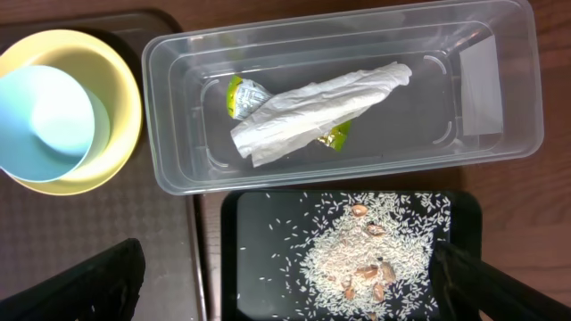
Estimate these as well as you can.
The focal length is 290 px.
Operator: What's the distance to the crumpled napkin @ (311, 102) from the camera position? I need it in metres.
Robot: 0.298 m.
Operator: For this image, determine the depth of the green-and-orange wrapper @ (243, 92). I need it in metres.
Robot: I'd estimate 0.310 m.
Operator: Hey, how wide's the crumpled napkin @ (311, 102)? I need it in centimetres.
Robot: Probably around 5.3 cm.
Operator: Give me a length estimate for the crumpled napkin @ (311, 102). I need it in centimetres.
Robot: It's 19.8 cm long.
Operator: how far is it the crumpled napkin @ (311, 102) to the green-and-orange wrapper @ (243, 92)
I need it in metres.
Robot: It comes to 0.075 m.
